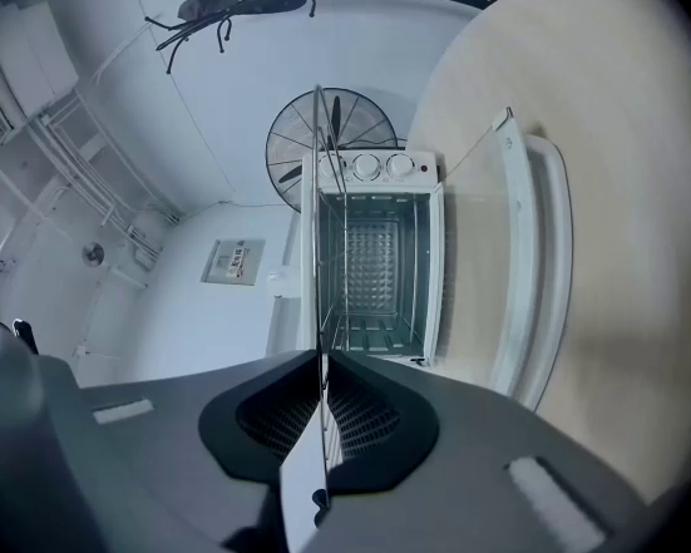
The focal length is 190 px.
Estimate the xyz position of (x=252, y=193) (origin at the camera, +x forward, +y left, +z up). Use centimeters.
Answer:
(162.5, 90.7, 80.9)

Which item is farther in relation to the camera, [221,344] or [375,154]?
[221,344]

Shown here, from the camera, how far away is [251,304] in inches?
51.03

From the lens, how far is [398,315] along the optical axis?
587mm

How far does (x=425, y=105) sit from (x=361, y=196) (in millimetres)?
288

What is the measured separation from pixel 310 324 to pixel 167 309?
1767 millimetres

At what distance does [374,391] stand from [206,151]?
1958 millimetres

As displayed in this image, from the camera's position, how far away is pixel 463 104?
0.674ft

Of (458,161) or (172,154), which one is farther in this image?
(172,154)

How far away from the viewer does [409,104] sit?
36.23 inches

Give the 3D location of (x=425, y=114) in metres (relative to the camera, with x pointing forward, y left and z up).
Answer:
(0.341, -0.197, 0.371)

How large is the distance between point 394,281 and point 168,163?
7.220 ft

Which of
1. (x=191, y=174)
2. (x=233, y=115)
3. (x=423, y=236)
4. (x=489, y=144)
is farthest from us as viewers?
(x=191, y=174)

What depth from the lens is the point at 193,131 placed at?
3.214ft

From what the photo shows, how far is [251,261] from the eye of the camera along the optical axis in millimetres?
1466

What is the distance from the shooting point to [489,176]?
0.644 ft

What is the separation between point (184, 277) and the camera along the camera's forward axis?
1400 millimetres

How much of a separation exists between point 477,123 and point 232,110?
1.531 m

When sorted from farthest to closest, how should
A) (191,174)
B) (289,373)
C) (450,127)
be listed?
1. (191,174)
2. (450,127)
3. (289,373)

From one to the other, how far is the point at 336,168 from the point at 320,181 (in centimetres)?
3.7

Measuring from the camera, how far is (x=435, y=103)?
0.932 ft

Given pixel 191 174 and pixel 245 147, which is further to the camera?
pixel 191 174

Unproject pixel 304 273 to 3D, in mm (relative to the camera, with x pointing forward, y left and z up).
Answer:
(335, 74, 4)
